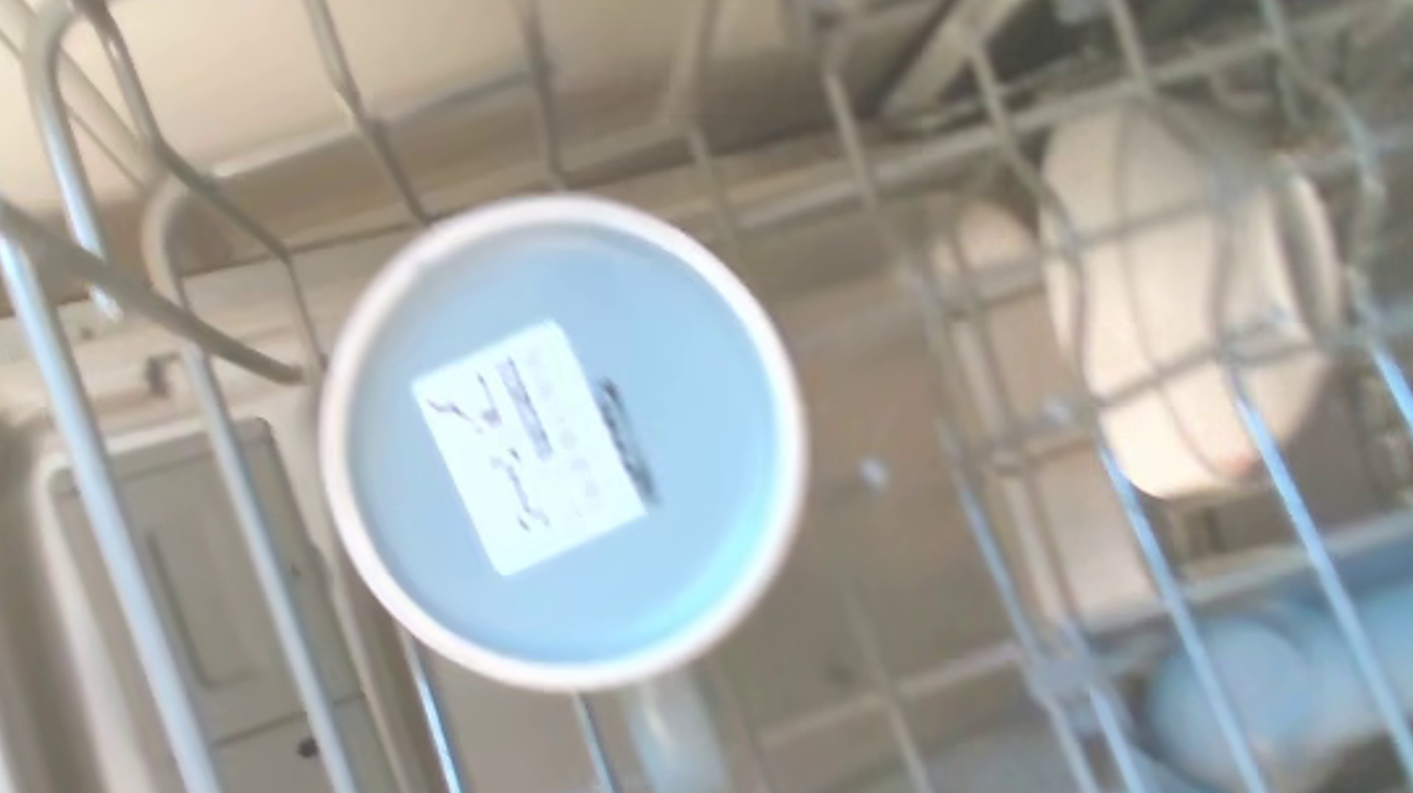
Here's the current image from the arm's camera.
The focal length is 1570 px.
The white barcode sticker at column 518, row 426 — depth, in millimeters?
The estimated depth of the white barcode sticker at column 518, row 426 from the camera is 256 mm.
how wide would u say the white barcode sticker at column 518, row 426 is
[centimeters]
The true width of the white barcode sticker at column 518, row 426 is 2.6 cm.
